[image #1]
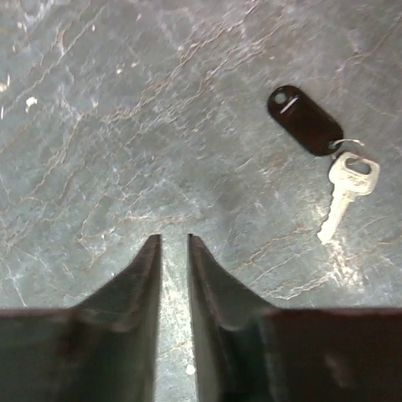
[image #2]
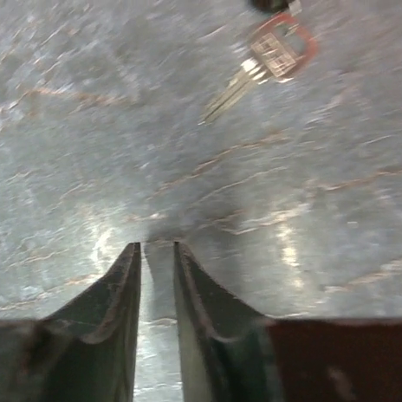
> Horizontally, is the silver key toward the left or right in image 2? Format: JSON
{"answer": "right"}
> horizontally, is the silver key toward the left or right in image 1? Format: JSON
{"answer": "right"}
